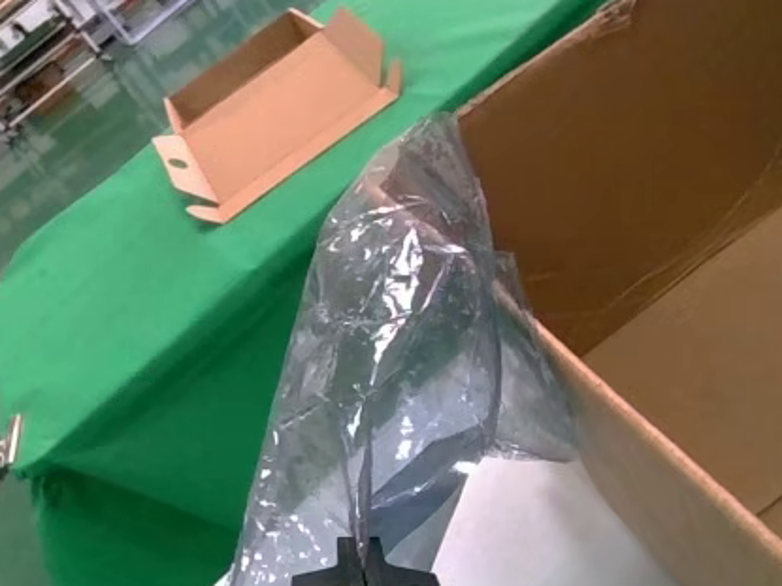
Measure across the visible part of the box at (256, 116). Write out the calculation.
True size ≈ 29.6 cm
Edge pixels: (169, 179), (373, 32)
Apparent size = √((373 − 169)² + (179 − 32)²) = 251 px
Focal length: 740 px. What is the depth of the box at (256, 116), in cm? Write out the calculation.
Distance = focal length × true size ÷ apparent size = 740 × 29.6 ÷ 251 = 87.3 cm
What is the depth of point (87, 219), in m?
1.095
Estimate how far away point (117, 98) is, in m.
5.703
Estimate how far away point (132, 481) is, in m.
0.709
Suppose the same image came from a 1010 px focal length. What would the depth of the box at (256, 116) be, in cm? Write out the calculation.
Distance = focal length × true size ÷ apparent size = 1010 × 29.6 ÷ 251 = 119.1 cm
